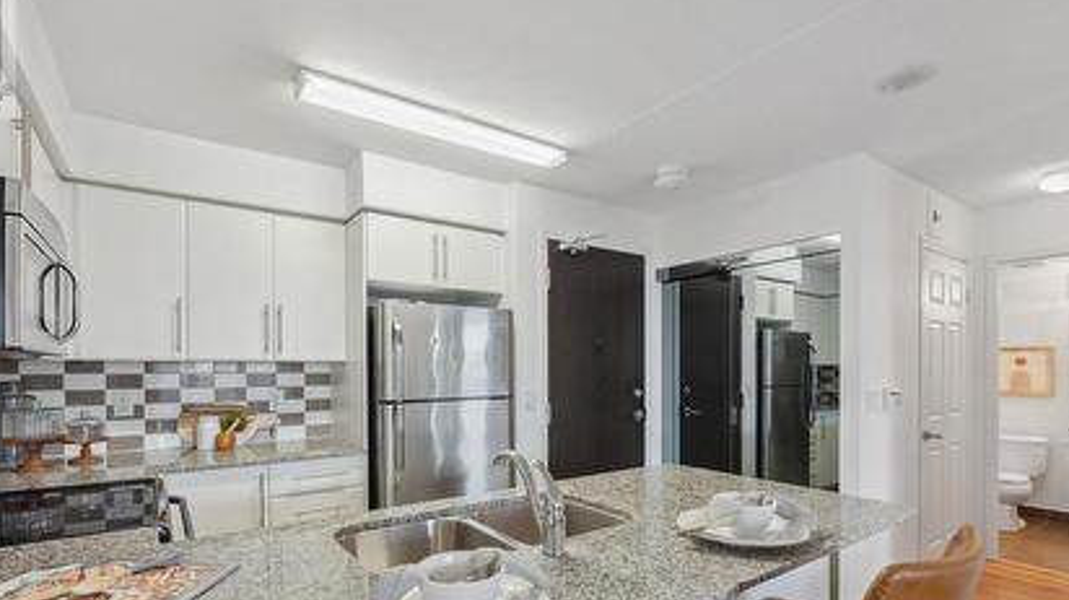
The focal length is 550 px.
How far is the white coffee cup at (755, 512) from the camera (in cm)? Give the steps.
Edges: (754, 491), (754, 538)
Physical size ≈ 10.7 cm
Size in pixels = 538 − 491 = 47 px
Distance from the camera = focal length × physical size / size in pixels = 550 × 10.7 / 47 = 125.2 cm
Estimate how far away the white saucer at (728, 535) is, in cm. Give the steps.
Edges: (676, 527), (812, 533)
Physical size ≈ 31.5 cm
Size in pixels = √((812 − 676)² + (533 − 527)²) = 136 px
Distance from the camera = focal length × physical size / size in pixels = 550 × 31.5 / 136 = 127.4 cm
